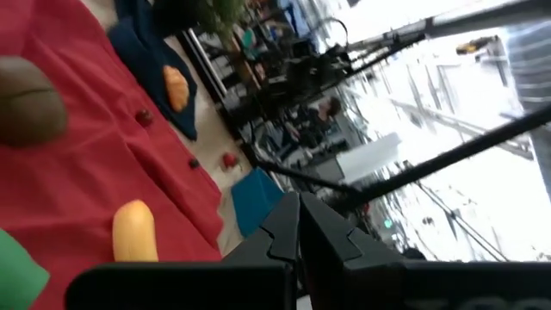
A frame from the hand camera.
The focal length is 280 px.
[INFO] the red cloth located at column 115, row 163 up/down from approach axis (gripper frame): down 47 millimeters
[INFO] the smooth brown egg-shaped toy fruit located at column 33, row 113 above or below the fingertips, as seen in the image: above
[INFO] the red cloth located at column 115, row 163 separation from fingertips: 247 millimeters
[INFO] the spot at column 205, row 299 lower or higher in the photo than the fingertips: lower
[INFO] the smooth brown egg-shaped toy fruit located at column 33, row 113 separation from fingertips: 202 millimeters
